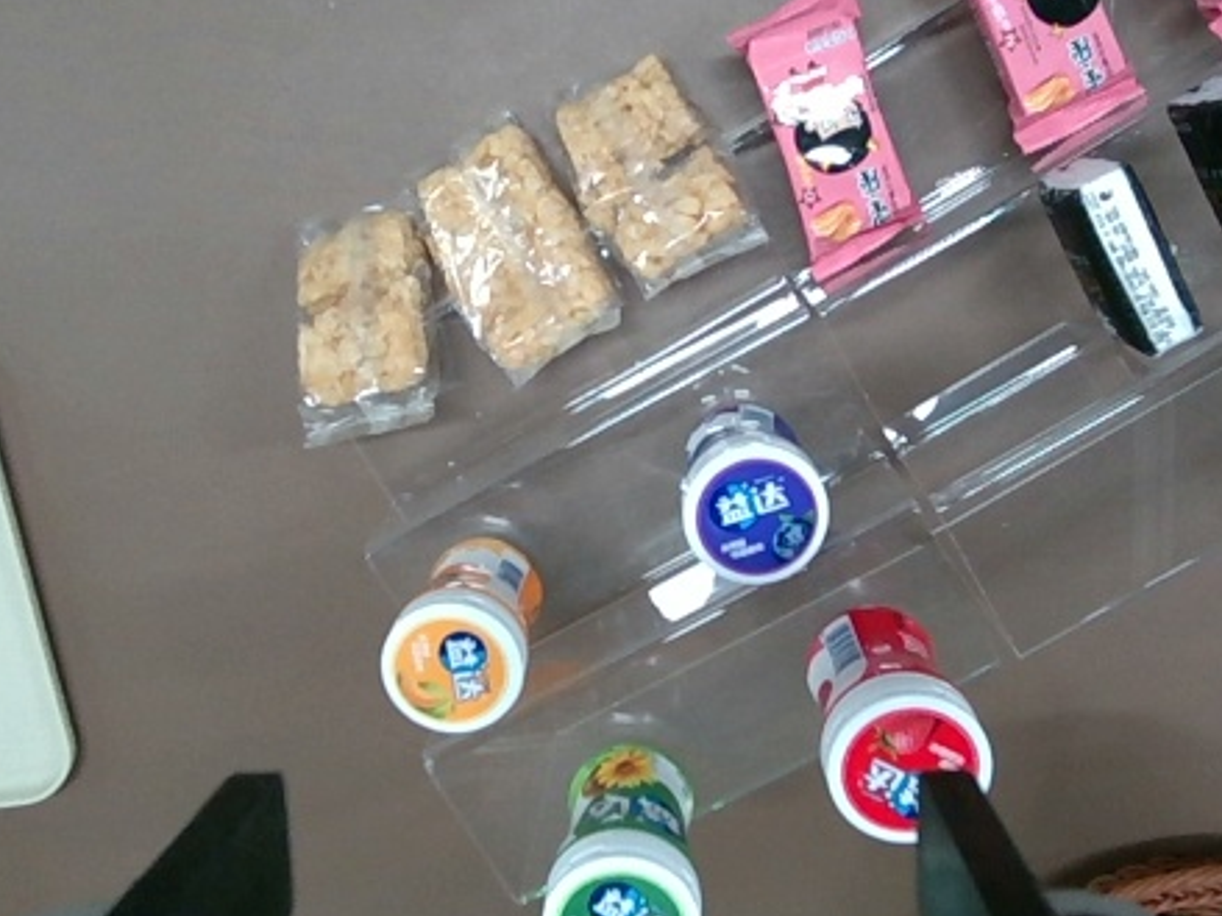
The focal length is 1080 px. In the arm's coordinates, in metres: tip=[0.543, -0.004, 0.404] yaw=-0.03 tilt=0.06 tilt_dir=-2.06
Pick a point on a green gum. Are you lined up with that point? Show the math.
Green gum: pixel (622, 909)
Going straight down, the gripper lands at: (687, 370)
Error right in the image ≈ -0.019 m
Error up in the image ≈ -0.152 m
Image right, in the arm's axes = (cos(yaw), sin(yaw)) = (cos(-0.03), sin(-0.03)) = (1.000, -0.030)
Image up, in the arm's axes = (-sin(yaw), cos(yaw)) = (0.030, 1.000)
Move = error right × image right + error up × image up = -0.019 × (1.000, -0.030) + (-0.152) × (0.030, 1.000) = (-0.024, -0.151) m
New position = tip + move = (0.543, -0.004) + (-0.024, -0.151) = (0.519, -0.155) m
Distance to move = √((-0.024)² + (-0.151)²) = 0.153 m
Lined up (within 0.02 m)? 0.153 ≥ 0.02, so no
